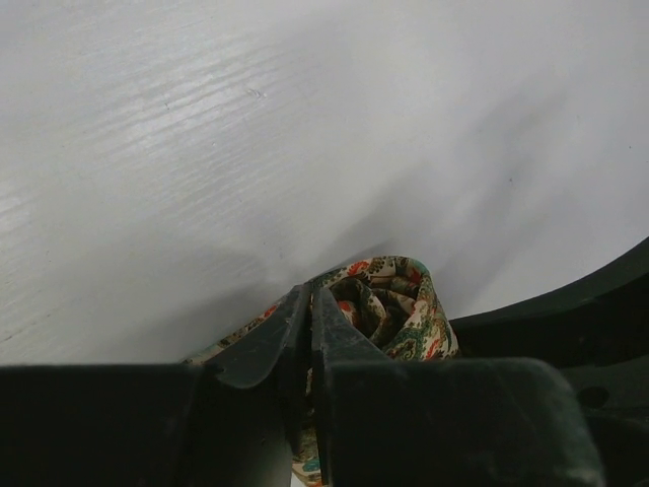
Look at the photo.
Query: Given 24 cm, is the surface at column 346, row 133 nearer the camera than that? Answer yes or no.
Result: yes
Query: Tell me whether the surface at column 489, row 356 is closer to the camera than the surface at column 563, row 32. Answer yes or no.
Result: yes
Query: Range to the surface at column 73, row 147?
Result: 12.5 cm
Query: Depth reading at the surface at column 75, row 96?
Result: 12.4 cm
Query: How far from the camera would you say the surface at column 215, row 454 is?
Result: 3.8 cm
